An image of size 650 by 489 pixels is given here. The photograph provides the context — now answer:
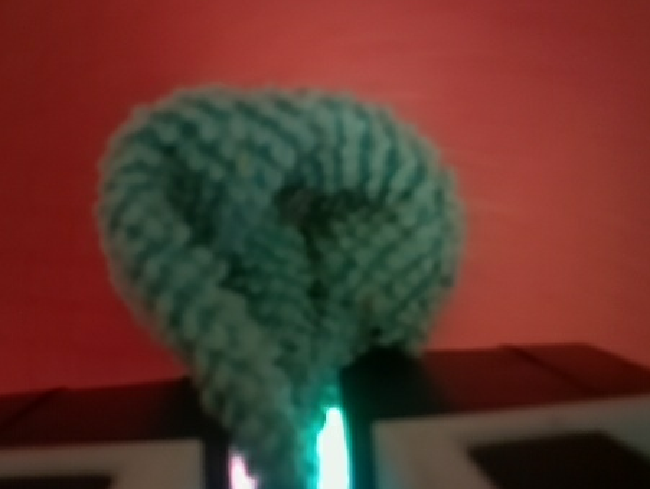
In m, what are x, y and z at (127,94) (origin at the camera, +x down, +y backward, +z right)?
(-0.025, -0.077, -0.033)

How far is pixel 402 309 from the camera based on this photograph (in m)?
0.085

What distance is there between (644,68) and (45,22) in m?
0.106

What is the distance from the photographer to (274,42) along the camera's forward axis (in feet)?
0.257

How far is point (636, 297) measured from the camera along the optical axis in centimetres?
9.4

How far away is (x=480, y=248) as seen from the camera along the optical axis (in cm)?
8.9

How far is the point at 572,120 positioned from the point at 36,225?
0.097 metres

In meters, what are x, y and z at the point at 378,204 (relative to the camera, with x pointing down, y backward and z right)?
(-0.007, -0.085, 0.009)

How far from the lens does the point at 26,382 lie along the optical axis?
8.2 centimetres

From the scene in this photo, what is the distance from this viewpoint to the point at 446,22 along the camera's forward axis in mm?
81

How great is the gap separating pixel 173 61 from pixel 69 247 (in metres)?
0.037

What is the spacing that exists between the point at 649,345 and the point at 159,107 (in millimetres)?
105

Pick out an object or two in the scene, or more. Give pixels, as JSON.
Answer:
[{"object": "blue cloth", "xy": [284, 257]}]

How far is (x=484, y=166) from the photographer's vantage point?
86 millimetres

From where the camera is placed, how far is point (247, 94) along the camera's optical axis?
79mm
